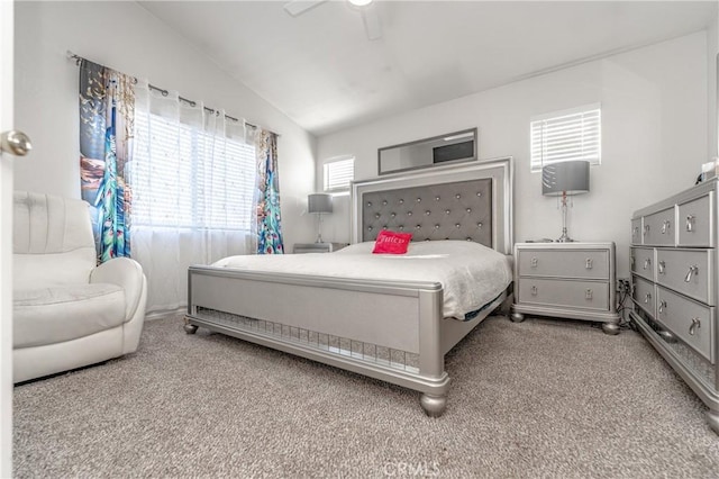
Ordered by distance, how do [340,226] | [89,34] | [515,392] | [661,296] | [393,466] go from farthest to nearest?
[340,226] → [89,34] → [661,296] → [515,392] → [393,466]

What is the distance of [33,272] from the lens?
6.10 feet

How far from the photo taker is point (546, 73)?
2846 mm

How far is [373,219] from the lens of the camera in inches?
146

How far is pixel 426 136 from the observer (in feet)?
11.5

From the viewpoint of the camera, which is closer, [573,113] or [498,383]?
[498,383]

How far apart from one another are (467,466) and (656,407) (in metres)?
0.96

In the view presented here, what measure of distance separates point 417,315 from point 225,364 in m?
1.17

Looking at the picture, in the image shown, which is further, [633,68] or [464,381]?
[633,68]

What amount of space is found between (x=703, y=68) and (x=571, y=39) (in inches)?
37.4

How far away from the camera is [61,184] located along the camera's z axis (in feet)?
7.45

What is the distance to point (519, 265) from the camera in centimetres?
261

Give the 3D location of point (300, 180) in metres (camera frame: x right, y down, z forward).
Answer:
(-0.83, -0.83, 4.21)

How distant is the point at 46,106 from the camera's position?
2203 mm

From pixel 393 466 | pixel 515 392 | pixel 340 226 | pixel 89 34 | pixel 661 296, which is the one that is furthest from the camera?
pixel 340 226

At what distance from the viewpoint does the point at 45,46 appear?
219 cm

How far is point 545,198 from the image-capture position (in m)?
2.85

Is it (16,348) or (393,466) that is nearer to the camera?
(393,466)

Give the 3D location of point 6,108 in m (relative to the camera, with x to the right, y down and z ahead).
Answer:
(-0.58, -0.22, 0.50)

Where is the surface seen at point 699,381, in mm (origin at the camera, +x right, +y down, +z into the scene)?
(1375, 575, 1216)

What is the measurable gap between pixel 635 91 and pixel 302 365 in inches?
132

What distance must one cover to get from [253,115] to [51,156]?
1.91 m

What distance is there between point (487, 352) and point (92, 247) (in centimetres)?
281
